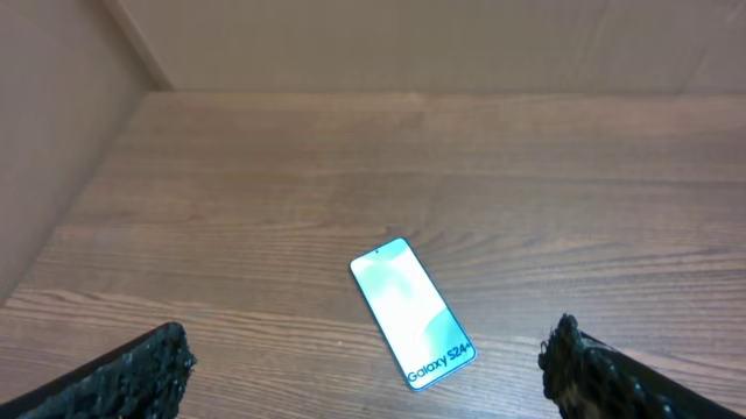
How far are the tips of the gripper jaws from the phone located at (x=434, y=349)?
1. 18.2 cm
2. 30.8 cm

2

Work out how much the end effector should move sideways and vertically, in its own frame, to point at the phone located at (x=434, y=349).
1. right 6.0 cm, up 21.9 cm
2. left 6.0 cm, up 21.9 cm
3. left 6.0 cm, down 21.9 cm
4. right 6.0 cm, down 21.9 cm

4

